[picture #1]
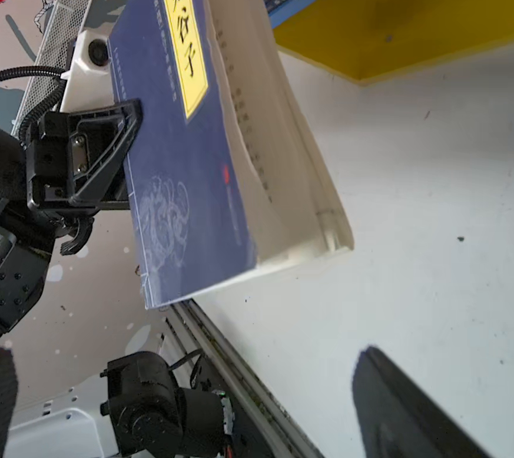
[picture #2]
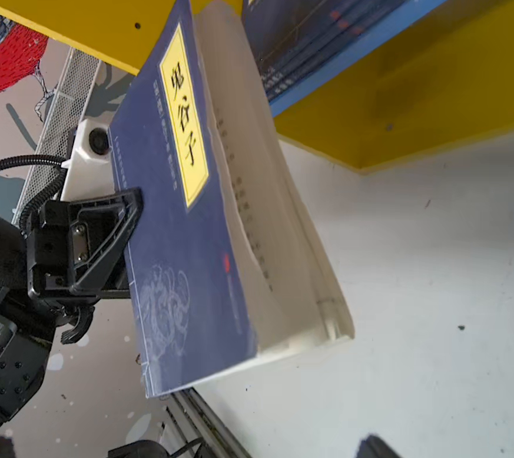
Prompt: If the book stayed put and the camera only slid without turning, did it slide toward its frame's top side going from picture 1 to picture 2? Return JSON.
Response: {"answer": "yes"}

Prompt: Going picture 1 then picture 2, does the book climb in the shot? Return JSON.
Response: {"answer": "no"}

